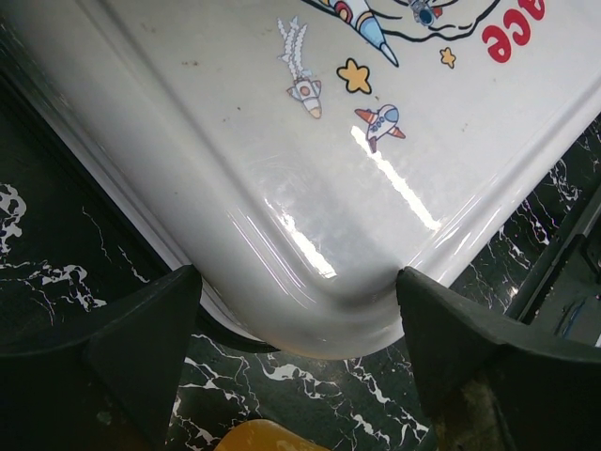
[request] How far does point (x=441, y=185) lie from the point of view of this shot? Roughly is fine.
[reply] 16 cm
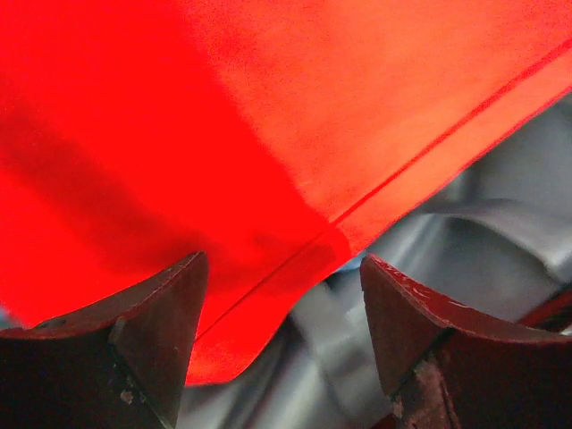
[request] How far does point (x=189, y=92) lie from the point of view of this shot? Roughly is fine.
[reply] 13 cm
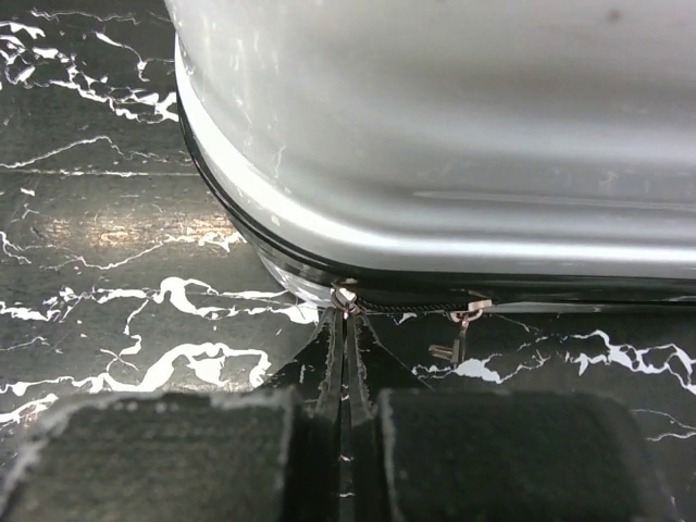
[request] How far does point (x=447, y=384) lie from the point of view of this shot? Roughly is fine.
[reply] 25 cm
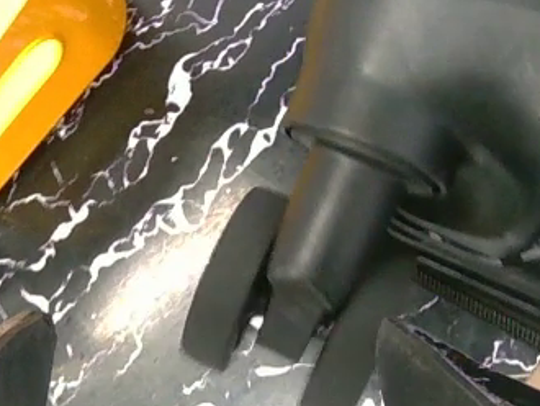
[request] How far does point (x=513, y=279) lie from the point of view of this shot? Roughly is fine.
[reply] 21 cm
